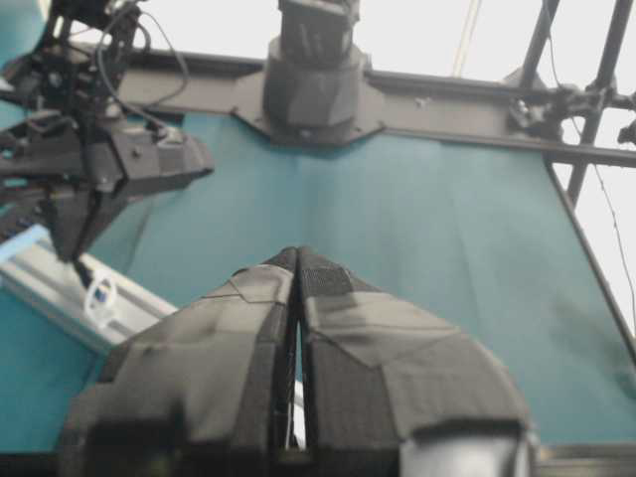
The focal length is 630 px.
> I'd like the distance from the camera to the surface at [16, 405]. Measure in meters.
Maybe 0.475 meters.
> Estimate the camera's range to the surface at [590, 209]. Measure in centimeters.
Somewhere near 74.3 centimeters.
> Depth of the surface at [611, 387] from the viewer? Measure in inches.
It's roughly 21.2 inches from the lens.
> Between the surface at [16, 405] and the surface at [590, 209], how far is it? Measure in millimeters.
Best guess: 634 millimeters.
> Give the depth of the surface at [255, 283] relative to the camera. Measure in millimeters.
Around 117 millimeters.
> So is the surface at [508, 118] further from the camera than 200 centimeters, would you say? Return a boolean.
false
